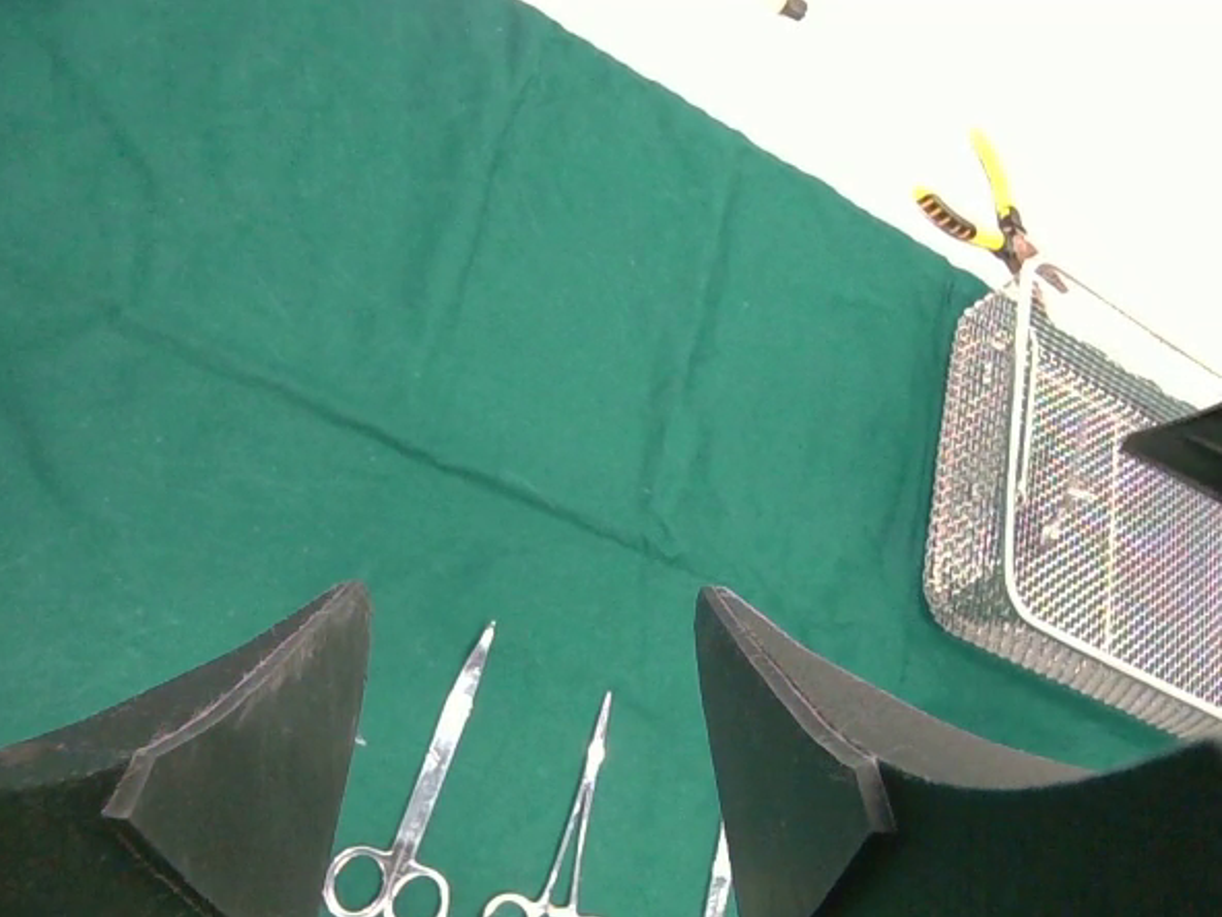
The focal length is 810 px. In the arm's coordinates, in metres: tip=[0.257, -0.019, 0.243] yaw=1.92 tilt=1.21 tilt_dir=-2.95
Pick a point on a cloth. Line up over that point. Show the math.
Cloth: pixel (302, 294)
Where the gripper would land: (353, 693)
Gap right in the image ~ -0.040 m
Gap up in the image ~ 0.186 m
Image right, in the arm's axes = (cos(yaw), sin(yaw)) = (cos(1.92), sin(1.92)) = (-0.342, 0.940)
Image up, in the arm's axes = (-sin(yaw), cos(yaw)) = (-0.940, -0.342)
Move = gap right * image right + gap up * image up = -0.040 * (-0.342, 0.940) + 0.186 * (-0.940, -0.342) = (-0.161, -0.101) m
Goal = tip + move = (0.257, -0.019) + (-0.161, -0.101) = (0.096, -0.120) m
Length of the move = sqrt((-0.161)**2 + (-0.101)**2) = 0.190 m
Lined up before moving (within 0.02 m)? 0.190 >= 0.02, so no
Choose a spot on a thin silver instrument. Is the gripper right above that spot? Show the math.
Thin silver instrument: pixel (399, 864)
Where the gripper would land: (353, 693)
Gap right in the image ~ 0.025 m
Gap up in the image ~ -0.070 m
Image right, in the arm's axes = (cos(yaw), sin(yaw)) = (cos(1.92), sin(1.92)) = (-0.342, 0.940)
Image up, in the arm's axes = (-sin(yaw), cos(yaw)) = (-0.940, -0.342)
Move = gap right * image right + gap up * image up = 0.025 * (-0.342, 0.940) + (-0.070) * (-0.940, -0.342) = (0.057, 0.047) m
Goal = tip + move = (0.257, -0.019) + (0.057, 0.047) = (0.314, 0.028) m
Length of the move = sqrt(0.057**2 + 0.047**2) = 0.074 m
Lined up (within 0.02 m)? 0.074 >= 0.02, so no
